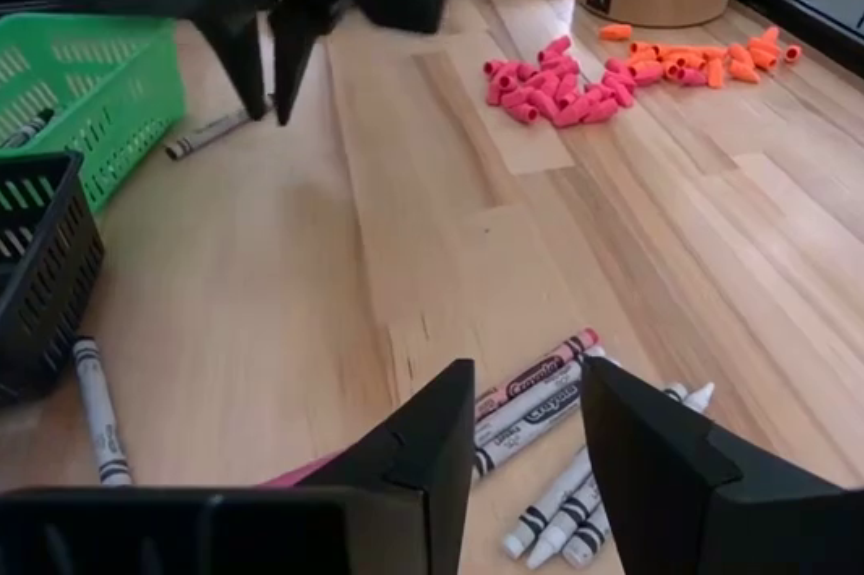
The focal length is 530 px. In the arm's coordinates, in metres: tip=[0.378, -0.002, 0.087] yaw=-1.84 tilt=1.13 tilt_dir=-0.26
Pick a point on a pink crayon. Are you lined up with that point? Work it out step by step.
Pink crayon: at (582, 340)
Spot straight below the gripper: (518, 535)
Error right in the picture ≈ 0.032 m
Error up in the picture ≈ 0.081 m
Picture right, in the arm's axes = (cos(yaw), sin(yaw)) = (cos(-1.84), sin(-1.84)) = (-0.266, -0.964)
Picture up, in the arm's axes = (-sin(yaw), cos(yaw)) = (0.964, -0.266)
Move = error right × picture right + error up × picture up = 0.032 × (-0.266, -0.964) + 0.081 × (0.964, -0.266) = (0.070, -0.052) m
Target = tip + move = (0.378, -0.002) + (0.070, -0.052) = (0.448, -0.054) m
Distance to move = √(0.070² + (-0.052)²) = 0.087 m
Lined up (within 0.02 m)? 0.087 ≥ 0.02, so no
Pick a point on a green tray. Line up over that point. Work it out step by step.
Green tray: at (86, 65)
Spot straight below the gripper: (518, 535)
Error right in the picture ≈ -0.283 m
Error up in the picture ≈ 0.293 m
Picture right, in the arm's axes = (cos(yaw), sin(yaw)) = (cos(-1.84), sin(-1.84)) = (-0.266, -0.964)
Picture up, in the arm's axes = (-sin(yaw), cos(yaw)) = (0.964, -0.266)
Move = error right × picture right + error up × picture up = -0.283 × (-0.266, -0.964) + 0.293 × (0.964, -0.266) = (0.358, 0.195) m
Target = tip + move = (0.378, -0.002) + (0.358, 0.195) = (0.736, 0.193) m
Distance to move = √(0.358² + 0.195²) = 0.408 m
Lined up before the move (within 0.02 m)? 0.408 ≥ 0.02, so no
